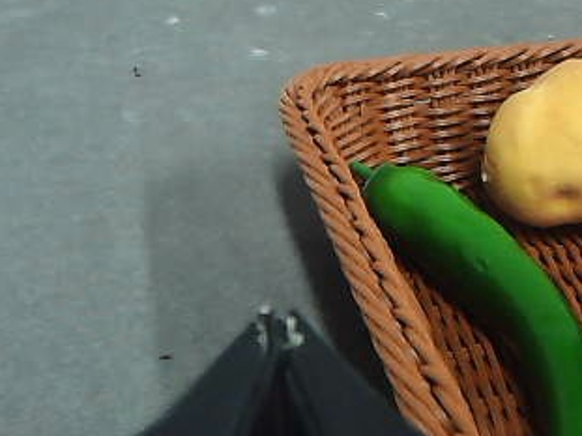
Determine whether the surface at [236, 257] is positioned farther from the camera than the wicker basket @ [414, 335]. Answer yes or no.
Yes.

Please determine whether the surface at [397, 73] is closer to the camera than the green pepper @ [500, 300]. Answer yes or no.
No.

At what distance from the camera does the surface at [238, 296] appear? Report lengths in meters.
0.332 m.

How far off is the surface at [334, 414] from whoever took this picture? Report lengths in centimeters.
9.7 cm.

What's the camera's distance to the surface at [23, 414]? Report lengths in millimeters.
284 mm.

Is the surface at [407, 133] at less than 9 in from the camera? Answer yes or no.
No.

